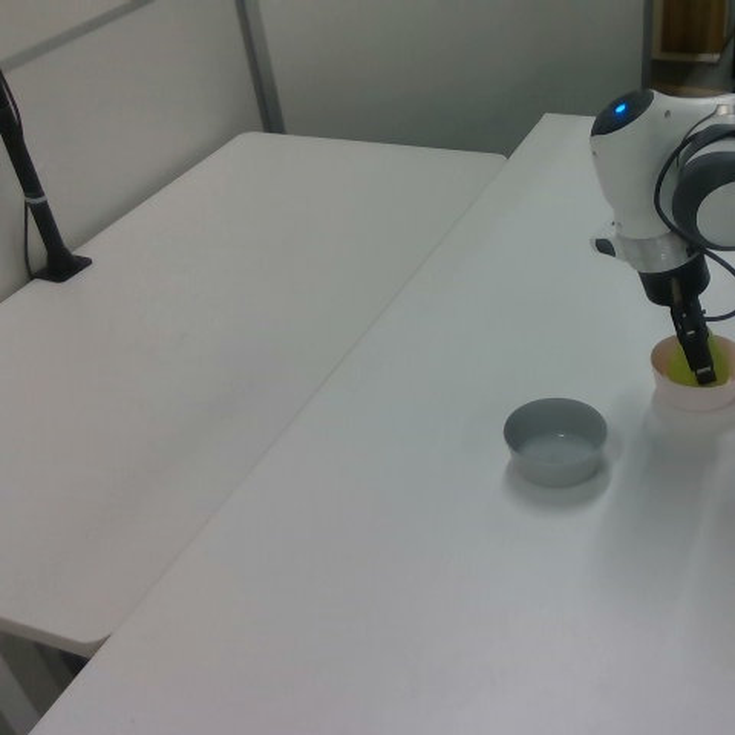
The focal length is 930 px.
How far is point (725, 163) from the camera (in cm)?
82.9
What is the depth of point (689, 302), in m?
1.029
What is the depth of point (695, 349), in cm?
103.5
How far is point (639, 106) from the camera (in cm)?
90.0
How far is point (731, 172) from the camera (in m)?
0.827
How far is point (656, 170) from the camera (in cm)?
92.1
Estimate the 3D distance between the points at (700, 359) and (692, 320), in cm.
4.7
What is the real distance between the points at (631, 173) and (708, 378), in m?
0.288
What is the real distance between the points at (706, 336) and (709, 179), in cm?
26.7
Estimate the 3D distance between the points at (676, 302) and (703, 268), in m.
0.047
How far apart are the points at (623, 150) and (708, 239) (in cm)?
12.5
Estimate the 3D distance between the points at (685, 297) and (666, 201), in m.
0.126
